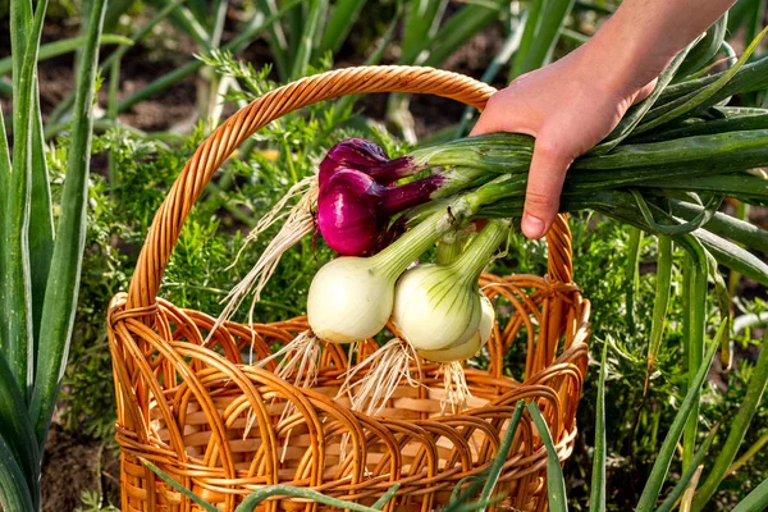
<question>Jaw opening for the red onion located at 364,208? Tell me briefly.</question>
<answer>It's about 4.7 centimeters across.</answer>
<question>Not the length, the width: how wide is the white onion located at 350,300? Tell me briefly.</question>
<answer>Something like 5.1 centimeters.</answer>
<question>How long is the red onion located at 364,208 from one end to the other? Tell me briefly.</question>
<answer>7.6 centimeters or so.</answer>
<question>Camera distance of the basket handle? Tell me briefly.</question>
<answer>Looks like 90.9 centimeters.</answer>
